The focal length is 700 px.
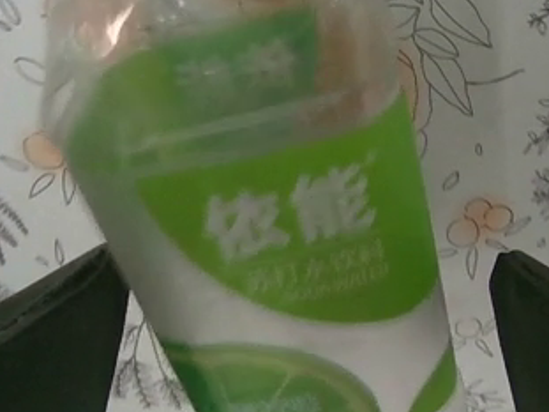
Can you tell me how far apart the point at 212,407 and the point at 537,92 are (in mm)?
98

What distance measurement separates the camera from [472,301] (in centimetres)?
19.6

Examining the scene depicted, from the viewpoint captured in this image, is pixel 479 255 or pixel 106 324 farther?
pixel 479 255

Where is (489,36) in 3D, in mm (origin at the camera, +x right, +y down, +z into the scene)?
(47, -37, 146)

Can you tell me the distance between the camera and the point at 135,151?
0.337 ft

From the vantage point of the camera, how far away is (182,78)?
100 mm

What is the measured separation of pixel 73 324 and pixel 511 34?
0.105 metres

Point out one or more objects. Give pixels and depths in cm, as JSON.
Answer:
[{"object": "green-label bottle", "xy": [262, 230], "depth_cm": 10.7}]

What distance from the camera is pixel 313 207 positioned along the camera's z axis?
0.347ft

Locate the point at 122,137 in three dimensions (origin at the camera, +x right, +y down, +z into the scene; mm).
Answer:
(-22, -10, 102)

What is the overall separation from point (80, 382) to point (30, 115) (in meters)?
0.071

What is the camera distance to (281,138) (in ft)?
0.331

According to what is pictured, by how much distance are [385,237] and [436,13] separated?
5.9cm

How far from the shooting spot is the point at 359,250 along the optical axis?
111mm

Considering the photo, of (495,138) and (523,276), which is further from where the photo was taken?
(495,138)

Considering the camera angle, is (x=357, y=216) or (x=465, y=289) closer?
(x=357, y=216)

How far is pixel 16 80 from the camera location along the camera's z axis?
0.161 metres

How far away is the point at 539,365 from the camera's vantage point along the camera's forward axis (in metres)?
0.119
